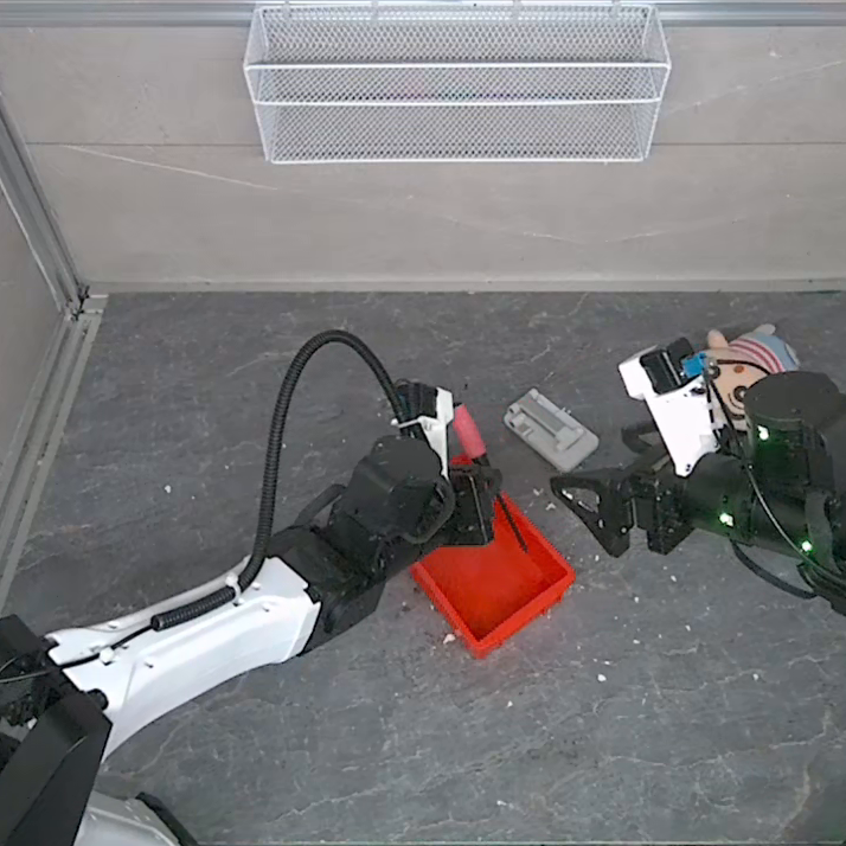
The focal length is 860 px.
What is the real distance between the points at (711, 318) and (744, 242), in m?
0.118
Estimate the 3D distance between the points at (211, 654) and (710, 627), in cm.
58.7
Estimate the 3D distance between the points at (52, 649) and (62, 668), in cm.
1.5
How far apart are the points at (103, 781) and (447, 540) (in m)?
0.411
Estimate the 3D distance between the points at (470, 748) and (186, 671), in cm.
41.9
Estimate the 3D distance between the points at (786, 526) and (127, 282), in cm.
100.3
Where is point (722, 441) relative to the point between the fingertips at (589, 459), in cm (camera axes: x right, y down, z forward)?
9.3, -1.9, -5.1
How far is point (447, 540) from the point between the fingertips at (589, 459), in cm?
14.5
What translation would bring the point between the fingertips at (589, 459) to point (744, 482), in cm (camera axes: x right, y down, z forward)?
8.7, 0.3, -12.0
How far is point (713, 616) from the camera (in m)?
0.927
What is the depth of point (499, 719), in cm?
85.7
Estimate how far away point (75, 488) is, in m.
1.031
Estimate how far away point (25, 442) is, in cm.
112.8
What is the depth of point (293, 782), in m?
0.818
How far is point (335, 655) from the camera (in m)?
0.898
